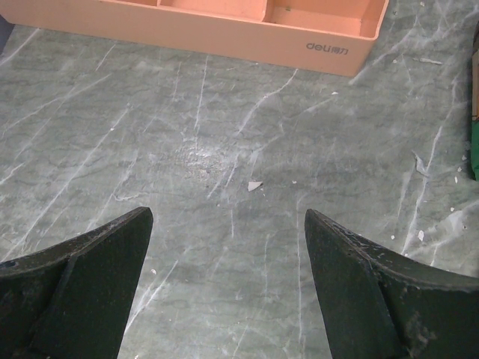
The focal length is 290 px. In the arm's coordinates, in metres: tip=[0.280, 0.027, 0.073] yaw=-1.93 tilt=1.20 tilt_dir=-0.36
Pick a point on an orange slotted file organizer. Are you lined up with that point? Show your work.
Orange slotted file organizer: pixel (224, 31)
Where the gripper would land if it went straight down: (242, 236)
Gap right in the picture ≈ -0.014 m
Gap up in the picture ≈ 0.153 m
Picture right, in the arm's axes = (cos(yaw), sin(yaw)) = (cos(-1.93), sin(-1.93)) = (-0.352, -0.936)
Picture up, in the arm's axes = (-sin(yaw), cos(yaw)) = (0.936, -0.352)
Move = gap right × picture right + gap up × picture up = -0.014 × (-0.352, -0.936) + 0.153 × (0.936, -0.352) = (0.148, -0.041) m
Goal = tip + move = (0.280, 0.027) + (0.148, -0.041) = (0.428, -0.014) m
Length of the move = √(0.148² + (-0.041)²) = 0.154 m
Lined up (within 0.02 m)? 0.154 ≥ 0.02, so no
